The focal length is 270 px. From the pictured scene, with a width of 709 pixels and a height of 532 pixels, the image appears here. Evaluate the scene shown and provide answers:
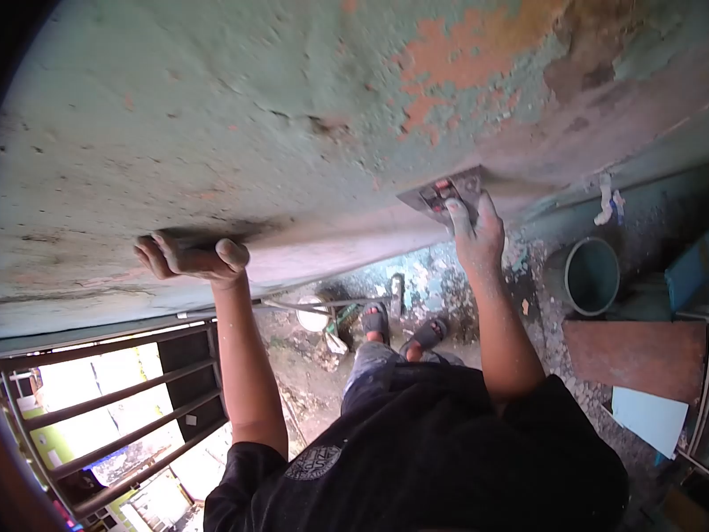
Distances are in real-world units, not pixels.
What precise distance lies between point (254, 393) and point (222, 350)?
73 millimetres

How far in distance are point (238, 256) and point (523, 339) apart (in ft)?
1.23

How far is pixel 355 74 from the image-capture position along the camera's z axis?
3.71 inches

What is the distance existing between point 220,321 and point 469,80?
36.9 centimetres

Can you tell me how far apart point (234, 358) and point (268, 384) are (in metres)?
0.06

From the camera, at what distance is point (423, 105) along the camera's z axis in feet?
0.42

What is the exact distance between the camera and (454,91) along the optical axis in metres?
0.12

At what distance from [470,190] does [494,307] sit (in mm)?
155

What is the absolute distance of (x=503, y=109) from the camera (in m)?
0.14

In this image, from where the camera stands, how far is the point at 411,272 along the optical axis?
1.40 m

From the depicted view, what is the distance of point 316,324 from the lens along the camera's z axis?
1.42m

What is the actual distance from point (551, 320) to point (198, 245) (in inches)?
62.37

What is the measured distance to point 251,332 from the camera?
339 millimetres

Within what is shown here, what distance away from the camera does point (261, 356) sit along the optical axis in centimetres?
35.0

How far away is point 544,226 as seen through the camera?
1201 millimetres

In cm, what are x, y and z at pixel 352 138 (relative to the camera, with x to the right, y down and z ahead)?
(-0.3, -7.7, 15.2)

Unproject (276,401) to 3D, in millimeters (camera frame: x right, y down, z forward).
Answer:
(-124, 203, 364)

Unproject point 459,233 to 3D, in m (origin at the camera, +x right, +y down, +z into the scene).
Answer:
(0.125, -0.039, 0.307)
